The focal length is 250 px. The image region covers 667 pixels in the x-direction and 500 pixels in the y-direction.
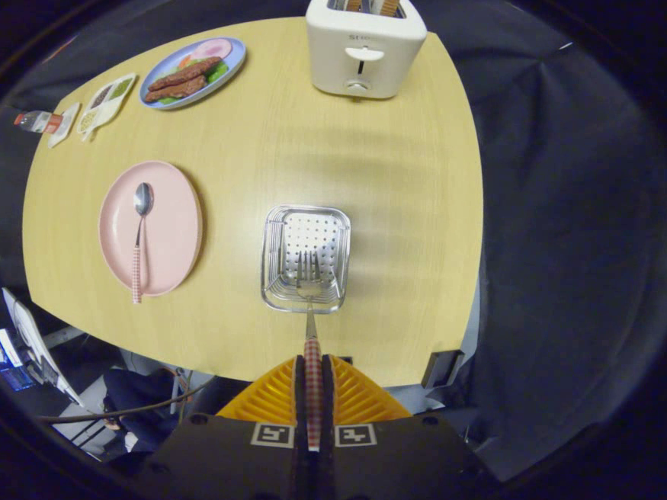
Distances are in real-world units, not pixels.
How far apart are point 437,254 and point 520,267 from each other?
54.9cm

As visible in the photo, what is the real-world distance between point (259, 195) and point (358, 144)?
15.3 cm

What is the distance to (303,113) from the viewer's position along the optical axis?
29.1cm

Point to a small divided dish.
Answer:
[106,102]

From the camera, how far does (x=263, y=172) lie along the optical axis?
0.30 meters

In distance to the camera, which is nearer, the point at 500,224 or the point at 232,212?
the point at 232,212

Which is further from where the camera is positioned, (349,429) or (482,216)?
(482,216)

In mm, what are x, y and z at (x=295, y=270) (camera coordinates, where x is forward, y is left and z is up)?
(297, 46, -28)

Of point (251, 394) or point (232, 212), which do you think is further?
point (232, 212)

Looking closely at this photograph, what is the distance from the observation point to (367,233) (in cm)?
30.6

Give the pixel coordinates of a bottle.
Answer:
(38,121)

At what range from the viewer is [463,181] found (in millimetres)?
306

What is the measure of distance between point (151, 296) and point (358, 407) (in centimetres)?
36.5

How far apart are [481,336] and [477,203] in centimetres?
79.3

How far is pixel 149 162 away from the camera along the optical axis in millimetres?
255

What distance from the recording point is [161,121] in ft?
0.90

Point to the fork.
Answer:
(311, 333)

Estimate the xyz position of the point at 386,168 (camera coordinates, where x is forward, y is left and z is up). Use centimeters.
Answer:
(30.3, -7.1, 12.3)

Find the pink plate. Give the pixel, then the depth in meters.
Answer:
(168, 237), 0.293 meters

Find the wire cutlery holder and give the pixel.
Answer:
[306, 258]

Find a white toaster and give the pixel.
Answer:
[364,43]

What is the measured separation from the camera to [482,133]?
67.1cm

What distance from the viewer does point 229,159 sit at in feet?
0.97
